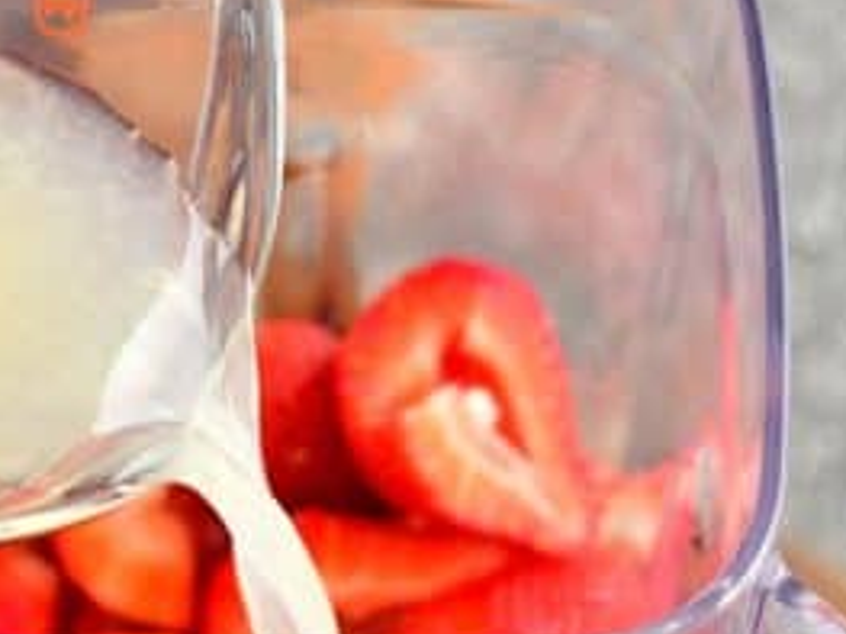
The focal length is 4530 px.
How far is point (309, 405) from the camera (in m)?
0.754
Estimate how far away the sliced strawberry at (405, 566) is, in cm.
73.2
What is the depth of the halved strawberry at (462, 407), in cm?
74.7
